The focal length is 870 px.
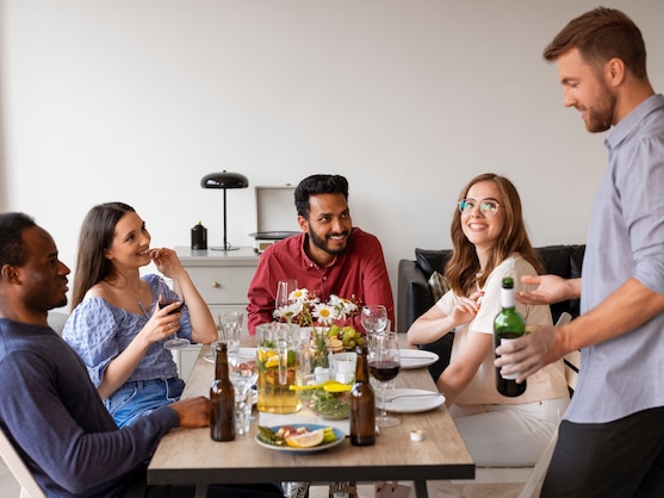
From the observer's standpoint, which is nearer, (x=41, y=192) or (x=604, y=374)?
(x=604, y=374)

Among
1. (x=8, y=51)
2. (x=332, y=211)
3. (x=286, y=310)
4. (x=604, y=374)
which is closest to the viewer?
(x=604, y=374)

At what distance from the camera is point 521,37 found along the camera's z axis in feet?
16.5

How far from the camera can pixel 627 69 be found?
1941 mm

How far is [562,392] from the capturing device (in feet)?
8.93

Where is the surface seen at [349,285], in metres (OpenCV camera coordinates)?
(0.07, 0.14, 3.45)

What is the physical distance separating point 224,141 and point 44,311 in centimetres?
304

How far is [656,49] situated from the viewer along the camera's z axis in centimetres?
511

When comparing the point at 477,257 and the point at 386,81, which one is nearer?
the point at 477,257

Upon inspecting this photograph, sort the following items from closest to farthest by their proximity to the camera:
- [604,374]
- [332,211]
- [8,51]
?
[604,374], [332,211], [8,51]

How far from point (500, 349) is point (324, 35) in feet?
11.2

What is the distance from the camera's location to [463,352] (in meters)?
2.64

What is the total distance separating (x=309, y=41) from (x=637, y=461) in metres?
3.50

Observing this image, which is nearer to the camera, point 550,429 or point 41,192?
point 550,429

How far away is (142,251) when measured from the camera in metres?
2.92

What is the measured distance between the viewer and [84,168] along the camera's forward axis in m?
5.00

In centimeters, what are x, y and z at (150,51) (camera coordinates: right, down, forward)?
(-103, -112, 493)

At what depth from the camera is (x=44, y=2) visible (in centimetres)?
488

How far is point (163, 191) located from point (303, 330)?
2.67 meters

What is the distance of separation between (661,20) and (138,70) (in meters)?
3.03

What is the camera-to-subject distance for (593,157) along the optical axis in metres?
5.14

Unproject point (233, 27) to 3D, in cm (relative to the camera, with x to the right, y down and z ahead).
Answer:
(-56, -125, 493)

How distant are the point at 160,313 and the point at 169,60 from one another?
9.01 feet
